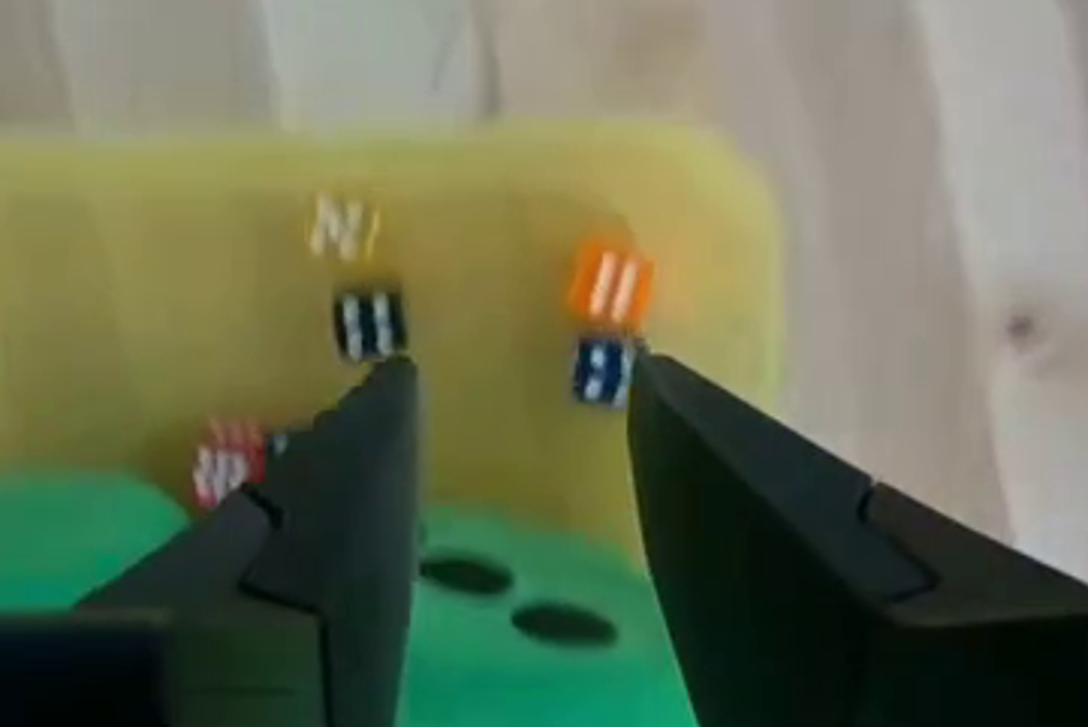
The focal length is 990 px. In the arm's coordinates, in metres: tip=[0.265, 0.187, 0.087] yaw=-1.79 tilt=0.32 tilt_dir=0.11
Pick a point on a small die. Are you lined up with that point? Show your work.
Small die: pixel (601, 372)
Going straight down, the gripper lands at: (553, 307)
Error right in the image: about 0.010 m
Error up in the image: about -0.013 m
Image right, in the arm's axes = (cos(yaw), sin(yaw)) = (cos(-1.79), sin(-1.79)) = (-0.217, -0.976)
Image up, in the arm's axes = (-sin(yaw), cos(yaw)) = (0.976, -0.217)
Move = error right * image right + error up * image up = 0.010 * (-0.217, -0.976) + (-0.013) * (0.976, -0.217) = (-0.015, -0.007) m
New position = tip + move = (0.265, 0.187) + (-0.015, -0.007) = (0.250, 0.180) m
Distance to move = sqrt((-0.015)^2 + (-0.007)^2) = 0.017 m
Lined up (within 0.02 m)? 0.017 < 0.02, so yes
